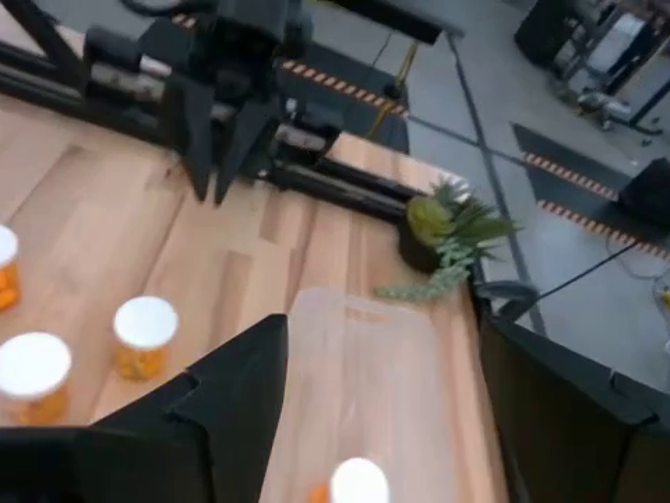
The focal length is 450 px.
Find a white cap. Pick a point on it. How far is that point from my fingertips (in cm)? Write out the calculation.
Where the fingertips would meet: pixel (390, 331), depth: about 10.9 cm
White cap: pixel (30, 365), depth: about 29.6 cm
Ahead = object depth - fingertip depth = 29.6 - 10.9 = 18.7 cm
Right of the fingertips: about -21.9 cm
Down from the fingertips: about 5.5 cm
Distance = sqrt(ahead^2 + right^2 + down^2) = sqrt(18.7^2 + (-21.9)^2 + 5.5^2) = 29.3 cm
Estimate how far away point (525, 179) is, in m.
2.79
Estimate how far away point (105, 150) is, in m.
0.53
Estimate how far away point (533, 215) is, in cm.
255.3
